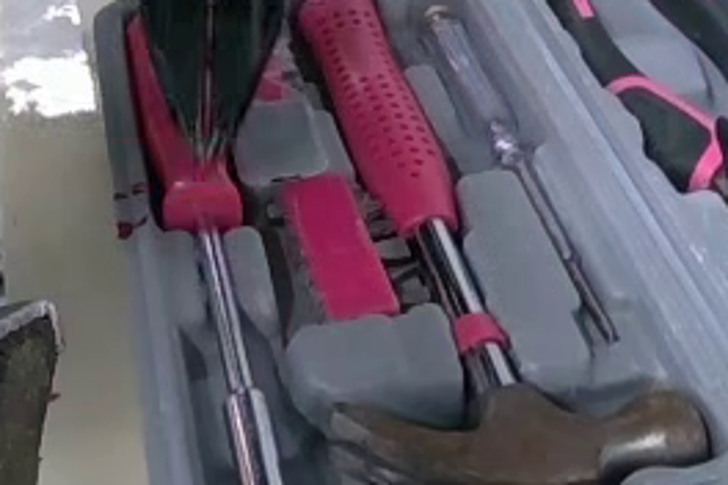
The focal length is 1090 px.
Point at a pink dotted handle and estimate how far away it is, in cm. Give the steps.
Position in the image: (395, 147)
Endpoints: (342, 131), (415, 98)
Span in the image = √((415 - 342)² + (131 - 98)²) = 80 px
Physical span ≈ 2.2 cm
Depth = focal length · physical span / span in the image = 1090 · 2.2 / 80 = 30.0 cm
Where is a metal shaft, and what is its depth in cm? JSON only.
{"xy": [249, 414], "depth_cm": 22.3}
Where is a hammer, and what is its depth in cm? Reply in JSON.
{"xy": [525, 456], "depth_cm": 21.2}
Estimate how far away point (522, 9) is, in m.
0.319
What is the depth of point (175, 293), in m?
0.250
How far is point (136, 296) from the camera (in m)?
0.248
